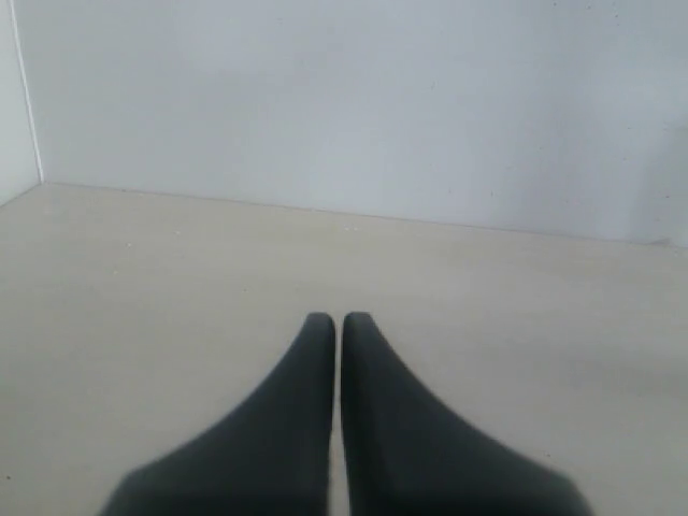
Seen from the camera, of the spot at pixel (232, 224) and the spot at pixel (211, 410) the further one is the spot at pixel (232, 224).
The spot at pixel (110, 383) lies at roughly 40.6 cm from the camera.
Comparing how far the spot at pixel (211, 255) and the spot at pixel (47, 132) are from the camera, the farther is the spot at pixel (47, 132).
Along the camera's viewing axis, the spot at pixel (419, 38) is 59.5 cm out.
